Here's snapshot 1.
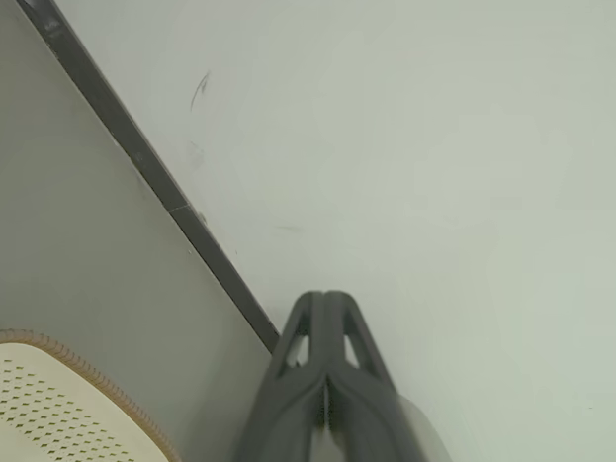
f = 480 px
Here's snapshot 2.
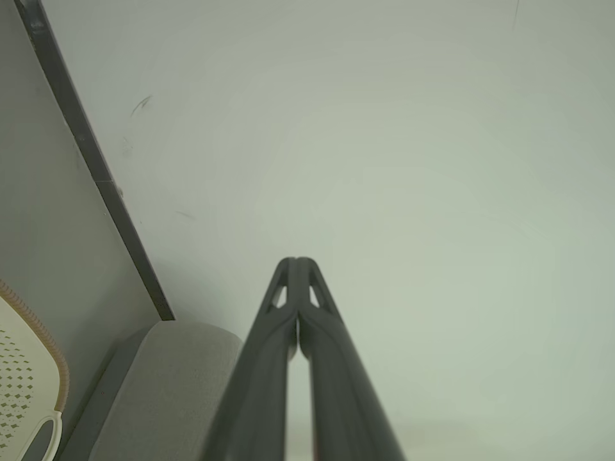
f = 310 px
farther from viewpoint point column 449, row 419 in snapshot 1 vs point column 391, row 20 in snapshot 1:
Point column 449, row 419 in snapshot 1.
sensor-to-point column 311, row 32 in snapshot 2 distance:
364 mm.
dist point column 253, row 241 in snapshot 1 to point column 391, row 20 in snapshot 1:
445 mm.
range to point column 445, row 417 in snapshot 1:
1080 mm.
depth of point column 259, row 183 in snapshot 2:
451 mm.
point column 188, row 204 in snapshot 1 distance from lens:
881 mm.
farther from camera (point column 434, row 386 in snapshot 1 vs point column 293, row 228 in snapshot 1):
Point column 434, row 386 in snapshot 1.
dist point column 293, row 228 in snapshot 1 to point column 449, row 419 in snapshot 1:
615 mm.
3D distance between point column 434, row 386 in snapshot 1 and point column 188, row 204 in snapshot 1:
648 mm.
